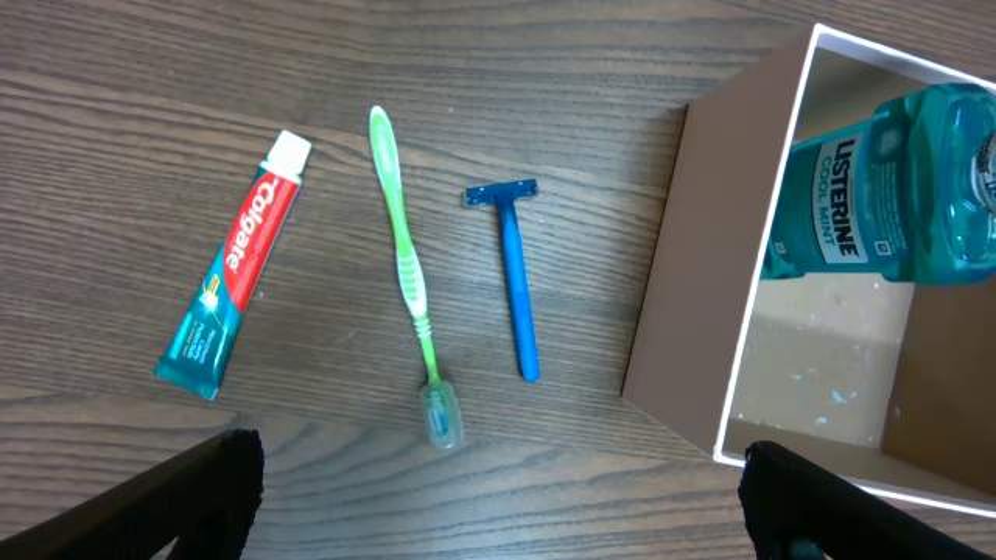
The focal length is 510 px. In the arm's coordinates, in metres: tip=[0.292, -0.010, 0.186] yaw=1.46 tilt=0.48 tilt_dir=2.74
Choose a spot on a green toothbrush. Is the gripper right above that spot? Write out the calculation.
Green toothbrush: pixel (441, 405)
Going straight down, the gripper lands at: (446, 340)
Offset right in the picture ≈ -0.004 m
Offset up in the picture ≈ -0.032 m
Picture right, in the arm's axes = (cos(yaw), sin(yaw)) = (cos(1.46), sin(1.46)) = (0.111, 0.994)
Picture up, in the arm's axes = (-sin(yaw), cos(yaw)) = (-0.994, 0.111)
Move = offset right · picture right + offset up · picture up = -0.004 · (0.111, 0.994) + (-0.032) · (-0.994, 0.111) = (0.031, -0.008) m
Target = tip + move = (0.292, -0.010) + (0.031, -0.008) = (0.323, -0.018) m
Distance to move = √(0.031² + (-0.008)²) = 0.032 m
Lined up (within 0.02 m)? 0.032 ≥ 0.02, so no
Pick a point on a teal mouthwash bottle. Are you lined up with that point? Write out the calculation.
Teal mouthwash bottle: pixel (887, 201)
Going straight down, the gripper lands at: (446, 340)
Offset right in the picture ≈ 0.162 m
Offset up in the picture ≈ 0.065 m
Picture right, in the arm's axes = (cos(yaw), sin(yaw)) = (cos(1.46), sin(1.46)) = (0.111, 0.994)
Picture up, in the arm's axes = (-sin(yaw), cos(yaw)) = (-0.994, 0.111)
Move = offset right · picture right + offset up · picture up = 0.162 · (0.111, 0.994) + 0.065 · (-0.994, 0.111) = (-0.047, 0.168) m
Target = tip + move = (0.292, -0.010) + (-0.047, 0.168) = (0.245, 0.158) m
Distance to move = √((-0.047)² + 0.168²) = 0.174 m
Lined up (within 0.02 m)? 0.174 ≥ 0.02, so no
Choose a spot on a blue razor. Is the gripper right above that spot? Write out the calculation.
Blue razor: pixel (500, 195)
Going straight down, the gripper lands at: (446, 340)
Offset right in the picture ≈ 0.028 m
Offset up in the picture ≈ 0.082 m
Picture right, in the arm's axes = (cos(yaw), sin(yaw)) = (cos(1.46), sin(1.46)) = (0.111, 0.994)
Picture up, in the arm's axes = (-sin(yaw), cos(yaw)) = (-0.994, 0.111)
Move = offset right · picture right + offset up · picture up = 0.028 · (0.111, 0.994) + 0.082 · (-0.994, 0.111) = (-0.078, 0.037) m
Target = tip + move = (0.292, -0.010) + (-0.078, 0.037) = (0.214, 0.027) m
Distance to move = √((-0.078)² + 0.037²) = 0.086 m
Lined up (within 0.02 m)? 0.086 ≥ 0.02, so no
